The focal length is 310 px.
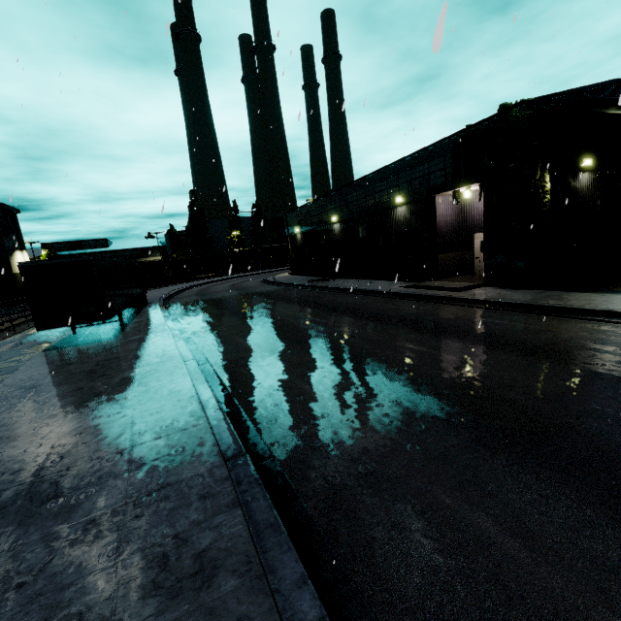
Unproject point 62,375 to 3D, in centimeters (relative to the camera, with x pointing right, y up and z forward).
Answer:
(-754, -199, 945)

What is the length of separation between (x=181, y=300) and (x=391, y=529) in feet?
95.2

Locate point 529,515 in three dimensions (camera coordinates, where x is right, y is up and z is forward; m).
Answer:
(2.39, -2.24, 3.39)

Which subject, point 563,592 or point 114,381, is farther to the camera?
point 114,381

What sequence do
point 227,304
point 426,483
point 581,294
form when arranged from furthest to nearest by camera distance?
point 227,304 → point 581,294 → point 426,483

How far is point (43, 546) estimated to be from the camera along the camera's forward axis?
3416mm

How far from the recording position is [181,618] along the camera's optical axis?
2.56 m

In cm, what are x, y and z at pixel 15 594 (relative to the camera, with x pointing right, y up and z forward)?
(-278, -267, 293)

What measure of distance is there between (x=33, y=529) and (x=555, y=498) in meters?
6.11

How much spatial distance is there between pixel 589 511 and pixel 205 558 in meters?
4.07

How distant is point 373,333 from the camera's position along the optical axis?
36.2 feet

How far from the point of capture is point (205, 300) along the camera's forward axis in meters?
27.0

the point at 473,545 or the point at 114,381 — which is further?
the point at 114,381

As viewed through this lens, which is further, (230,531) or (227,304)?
(227,304)

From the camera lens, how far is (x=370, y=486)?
4066 millimetres

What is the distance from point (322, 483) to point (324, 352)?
5457 mm

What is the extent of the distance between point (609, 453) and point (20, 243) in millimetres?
72342

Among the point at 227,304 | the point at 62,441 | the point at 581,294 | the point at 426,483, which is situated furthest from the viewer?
the point at 227,304

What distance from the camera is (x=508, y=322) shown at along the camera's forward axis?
10.4 metres

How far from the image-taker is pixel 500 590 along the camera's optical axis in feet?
8.95

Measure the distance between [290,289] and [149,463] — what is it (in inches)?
910

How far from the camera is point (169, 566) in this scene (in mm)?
3021

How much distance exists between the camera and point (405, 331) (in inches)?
425
